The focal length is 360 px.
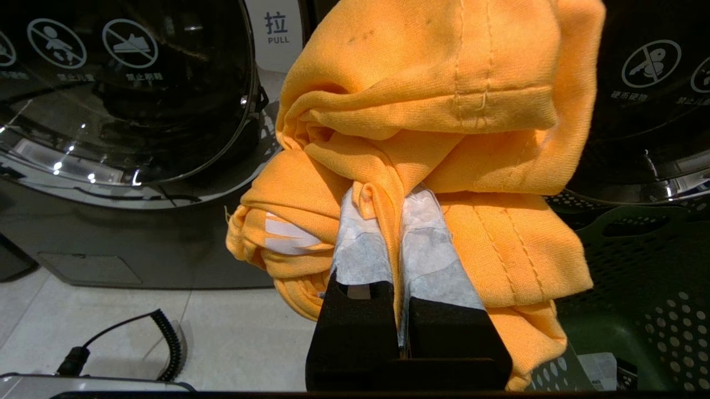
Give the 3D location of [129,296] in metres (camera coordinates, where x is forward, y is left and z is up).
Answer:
(0.770, 0.490, -0.209)

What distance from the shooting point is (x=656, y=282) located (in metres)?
0.632

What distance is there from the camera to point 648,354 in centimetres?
67.7

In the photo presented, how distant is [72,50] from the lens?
381mm

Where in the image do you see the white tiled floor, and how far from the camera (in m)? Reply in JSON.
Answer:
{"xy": [233, 332], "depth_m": 0.727}

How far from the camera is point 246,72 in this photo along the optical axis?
0.407 m

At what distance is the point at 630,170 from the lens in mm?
477

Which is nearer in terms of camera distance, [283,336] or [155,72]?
[155,72]

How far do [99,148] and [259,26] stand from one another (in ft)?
0.987

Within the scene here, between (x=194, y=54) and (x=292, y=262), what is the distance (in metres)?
0.341

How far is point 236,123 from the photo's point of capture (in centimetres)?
45.6

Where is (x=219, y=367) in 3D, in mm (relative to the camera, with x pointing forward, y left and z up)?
(683, 261, -322)

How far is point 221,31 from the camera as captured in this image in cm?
37.5

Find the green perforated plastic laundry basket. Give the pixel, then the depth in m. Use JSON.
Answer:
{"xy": [638, 288], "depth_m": 0.655}

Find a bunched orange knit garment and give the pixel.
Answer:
(444,111)

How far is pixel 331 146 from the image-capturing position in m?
0.143

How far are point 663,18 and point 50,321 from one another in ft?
3.572

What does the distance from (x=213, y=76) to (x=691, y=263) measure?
774mm

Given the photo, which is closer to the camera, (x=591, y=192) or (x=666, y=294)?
(x=591, y=192)
